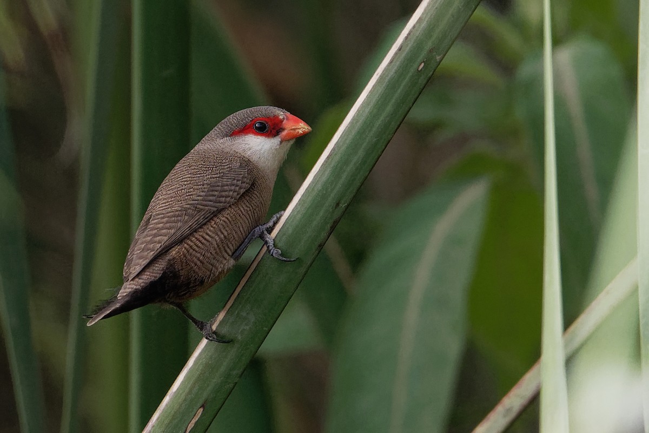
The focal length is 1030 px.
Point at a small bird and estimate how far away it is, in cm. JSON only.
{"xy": [206, 214], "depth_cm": 33.5}
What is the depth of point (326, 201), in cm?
27.1
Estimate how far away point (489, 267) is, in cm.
46.8
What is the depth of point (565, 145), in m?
0.377
